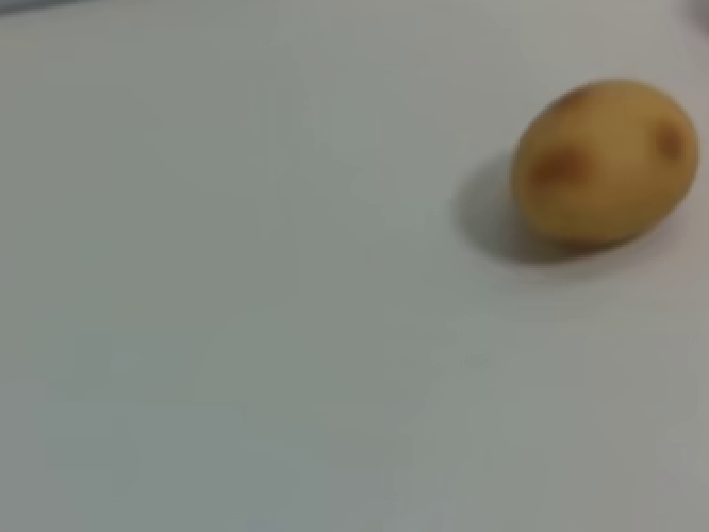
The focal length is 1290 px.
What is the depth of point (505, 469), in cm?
44.4
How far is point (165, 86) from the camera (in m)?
0.635
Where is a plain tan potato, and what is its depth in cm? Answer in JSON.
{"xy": [603, 164], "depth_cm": 47.4}
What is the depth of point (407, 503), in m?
0.440
